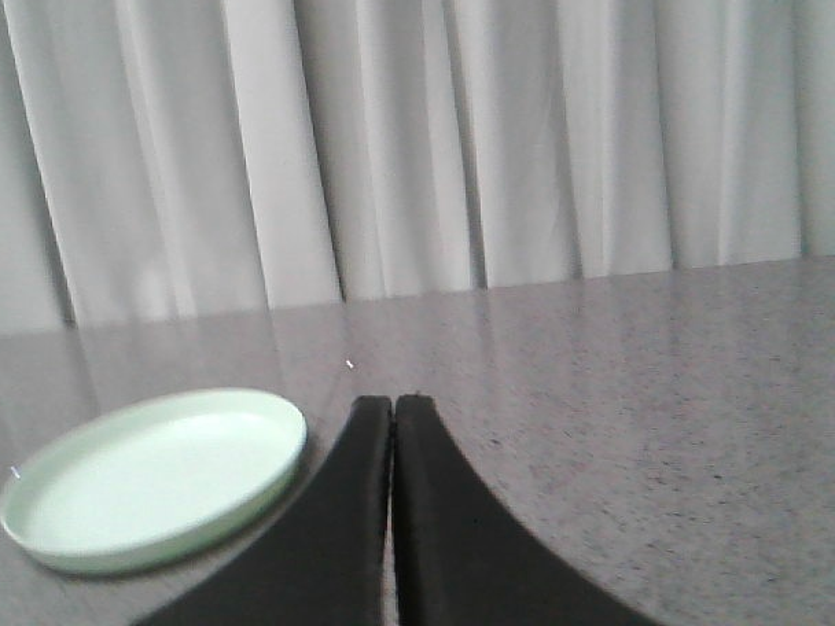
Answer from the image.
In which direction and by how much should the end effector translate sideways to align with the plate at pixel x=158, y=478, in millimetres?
Roughly 151 millimetres to the left for the plate at pixel x=158, y=478.
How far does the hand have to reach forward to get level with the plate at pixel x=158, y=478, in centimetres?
27.2 centimetres ahead.
